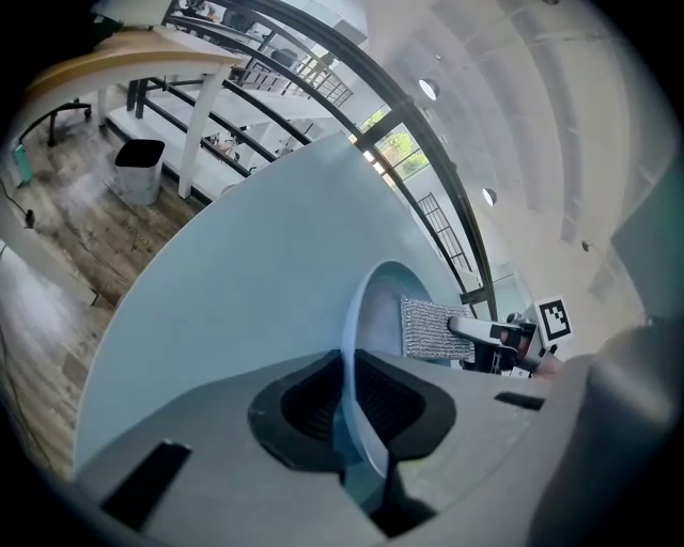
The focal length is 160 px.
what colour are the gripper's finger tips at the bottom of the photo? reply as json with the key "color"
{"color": "black"}
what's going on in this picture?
a gripper with dark fingers is holding the edge of a pale round dish while another gripper presses a grey textured pad against it, in a bright room with railings and wooden flooring.
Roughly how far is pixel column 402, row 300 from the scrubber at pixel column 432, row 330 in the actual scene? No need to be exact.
0.06 m
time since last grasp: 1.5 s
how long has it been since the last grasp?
it's been 1.5 seconds since the last grasp.
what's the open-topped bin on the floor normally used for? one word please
trash
